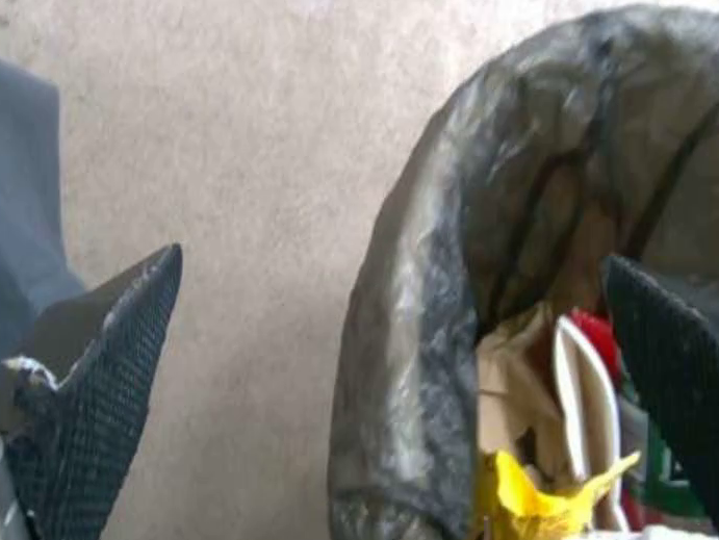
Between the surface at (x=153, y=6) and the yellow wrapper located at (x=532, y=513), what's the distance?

49 cm

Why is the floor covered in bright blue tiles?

It is not; the floor is plain beige.

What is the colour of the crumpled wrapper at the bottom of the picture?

The crumpled wrapper is yellow.

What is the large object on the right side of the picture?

A lined trash bin

